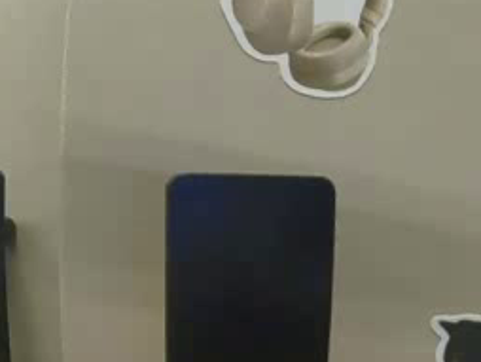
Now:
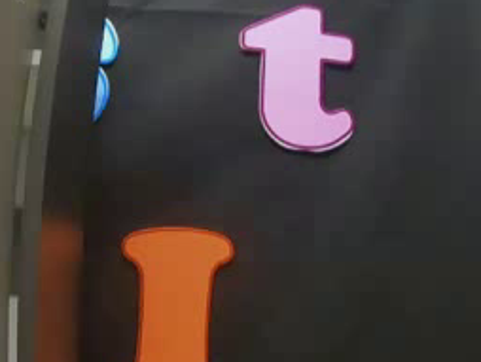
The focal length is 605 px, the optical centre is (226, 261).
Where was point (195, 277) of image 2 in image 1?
out of view
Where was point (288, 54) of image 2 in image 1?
out of view
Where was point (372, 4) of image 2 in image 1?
out of view
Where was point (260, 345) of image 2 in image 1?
out of view
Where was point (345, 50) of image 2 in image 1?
out of view
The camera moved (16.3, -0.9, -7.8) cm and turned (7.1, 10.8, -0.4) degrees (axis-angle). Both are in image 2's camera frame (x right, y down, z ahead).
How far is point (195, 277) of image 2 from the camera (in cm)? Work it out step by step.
Same point in image 1: out of view, so can't triangulate
Depth ≈ 99.7 cm
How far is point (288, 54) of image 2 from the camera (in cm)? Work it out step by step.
Same point in image 1: out of view, so can't triangulate
Depth ≈ 104.2 cm
